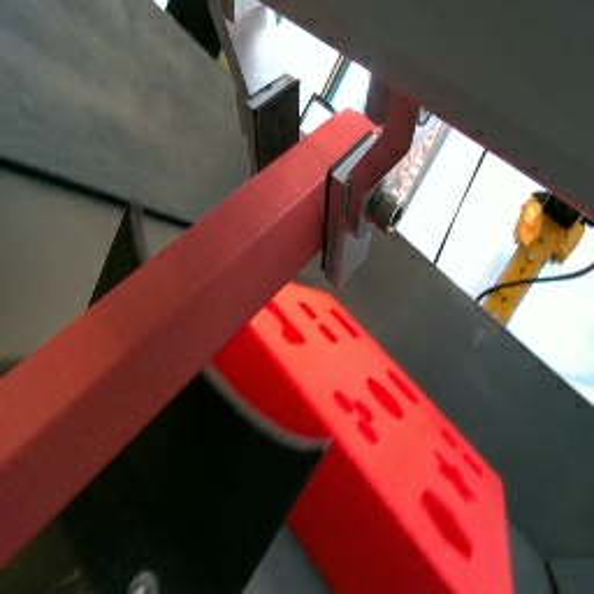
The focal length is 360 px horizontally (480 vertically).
- Camera distance of the spot at pixel (537, 395) in inches? Just the number.
= 18
- What's nearer the camera in this picture, the spot at pixel (527, 513) or the spot at pixel (309, 214)?
= spot at pixel (309, 214)
- Please tell me the depth of the spot at pixel (330, 61) as seen from the camera. Report lengths in inches. Just the number.
= 148
- Tell me how far into the scene the spot at pixel (26, 520) sits, measured from the camera. Report lengths in inches. Just the number.
= 4
- how far is it the spot at pixel (537, 395) to the spot at pixel (330, 61)
Report lengths in inches. Just the number.
= 151
